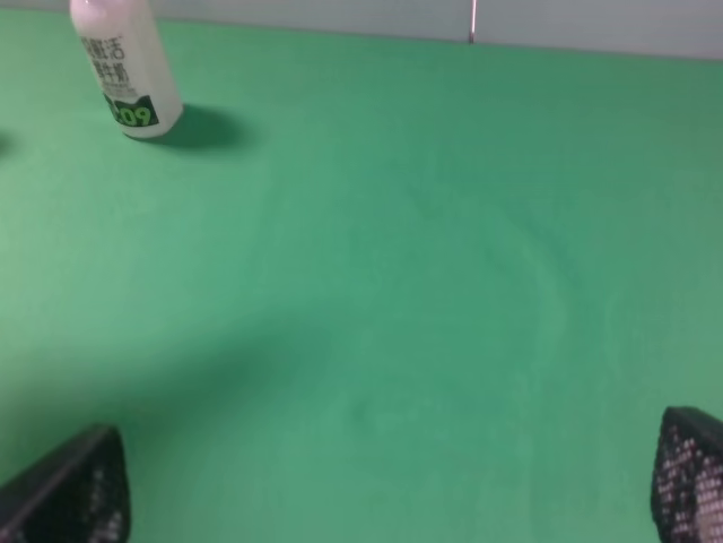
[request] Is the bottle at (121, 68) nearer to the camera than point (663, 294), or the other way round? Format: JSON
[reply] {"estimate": "point (663, 294)"}
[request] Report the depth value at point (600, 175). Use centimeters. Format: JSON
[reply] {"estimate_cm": 53.1}
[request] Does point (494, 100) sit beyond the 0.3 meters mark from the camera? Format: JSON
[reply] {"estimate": true}
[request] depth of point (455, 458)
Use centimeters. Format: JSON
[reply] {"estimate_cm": 38.4}
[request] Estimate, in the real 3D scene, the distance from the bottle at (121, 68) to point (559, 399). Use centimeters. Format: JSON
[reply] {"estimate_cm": 39.9}
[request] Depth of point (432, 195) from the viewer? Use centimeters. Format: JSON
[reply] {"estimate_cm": 52.7}
